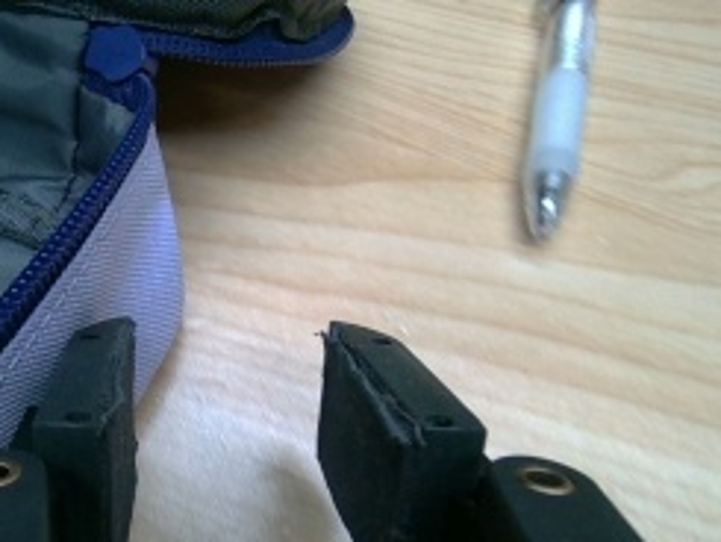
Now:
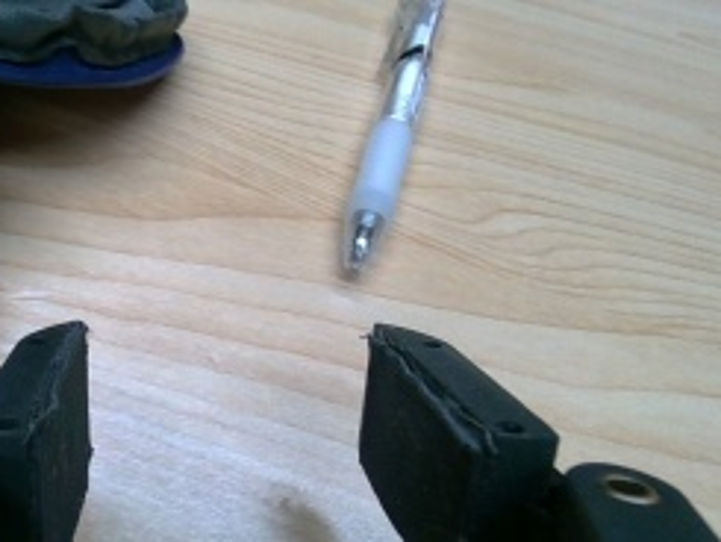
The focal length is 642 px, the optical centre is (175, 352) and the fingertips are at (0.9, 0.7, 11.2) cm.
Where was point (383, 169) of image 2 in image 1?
[560, 124]
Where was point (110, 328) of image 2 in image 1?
[294, 300]
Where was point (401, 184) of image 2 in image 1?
[581, 140]
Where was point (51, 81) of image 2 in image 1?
[249, 58]
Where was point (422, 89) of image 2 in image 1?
[592, 34]
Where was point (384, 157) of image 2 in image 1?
[559, 112]
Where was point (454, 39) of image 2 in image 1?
out of view
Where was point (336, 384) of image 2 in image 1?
[530, 355]
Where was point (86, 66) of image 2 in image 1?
[282, 40]
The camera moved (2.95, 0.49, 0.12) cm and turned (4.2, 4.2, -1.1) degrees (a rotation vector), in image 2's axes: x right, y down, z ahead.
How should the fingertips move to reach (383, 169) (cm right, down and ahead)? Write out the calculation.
In image 1: (560, 124)
Lens distortion: small
With the camera's turn undone = (560, 124) rotated by (-4.2, -4.2, 1.1) degrees = (495, 190)
Shift in x = 495 − 383 = 112 px
Pixels from centre = 495 − 175 = 320 px
Depth = (focal length × move right − pixels from centre × move ahead) ÷ shift = (642 × 2.95 − 320 × 0.12) ÷ 112 = (1893.9 − 38.4) ÷ 112 = 1855.5 ÷ 112 = 16.6 cm
Right of the camera = (x − centre x) × depth ÷ focal length = (383 − 175) × 16.6 ÷ 642 = 5.4 cm
Down from the camera = (y − centre y) × depth ÷ focal length = (169 − 352) × 16.6 ÷ 642 = -4.7 cm
Offset = (right, down, depth) − fingertips = (5.4, -4.7, 16.6) − (0.9, 0.7, 11.2) = (4.5, -5.4, 5.4) cm
If I closed now, would that point be between the fingertips? no
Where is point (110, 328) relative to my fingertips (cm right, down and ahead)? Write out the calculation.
In image 1: (294, 300)
Lens distortion: small
With the camera's turn undone = (294, 300) rotated by (-4.2, -4.2, 1.1) degrees = (246, 349)
Shift in x = 246 − 110 = 136 px
Pixels from centre = 246 − 175 = 71 px
Depth = (focal length × move right − pixels from centre × move ahead) ÷ shift = (642 × 2.95 − 71 × 0.12) ÷ 136 = (1893.9 − 8.52) ÷ 136 = 1885.38 ÷ 136 = 13.9 cm
Right of the camera = (x − centre x) × depth ÷ focal length = (110 − 175) × 13.9 ÷ 642 = -1.4 cm
Down from the camera = (y − centre y) × depth ÷ focal length = (328 − 352) × 13.9 ÷ 642 = -0.5 cm
Offset = (right, down, depth) − fingertips = (-1.4, -0.5, 13.9) − (0.9, 0.7, 11.2) = (-2.3, -1.2, 2.7) cm
If I closed now, would that point be between the fingertips? no
